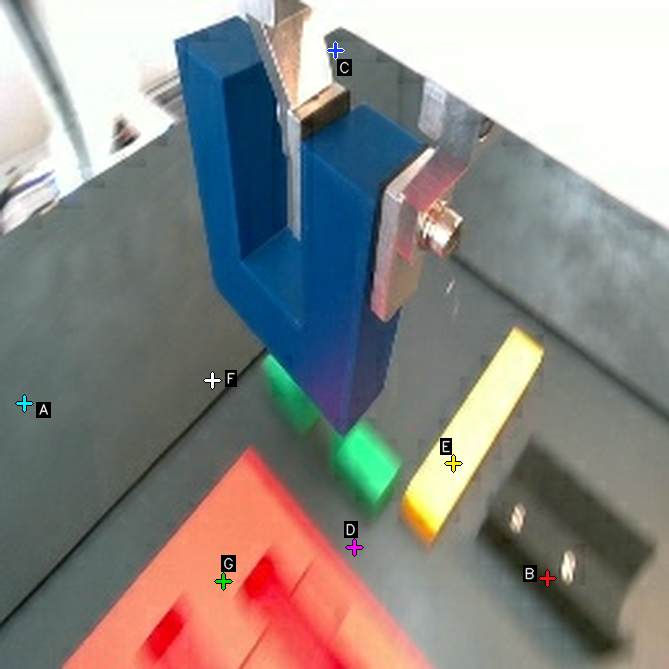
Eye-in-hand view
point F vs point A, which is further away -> Point F
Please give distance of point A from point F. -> Around 0.172 m
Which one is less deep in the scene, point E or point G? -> Point G
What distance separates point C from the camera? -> Around 0.532 m
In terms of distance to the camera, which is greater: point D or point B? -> Point D
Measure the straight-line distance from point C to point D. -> Around 0.454 m
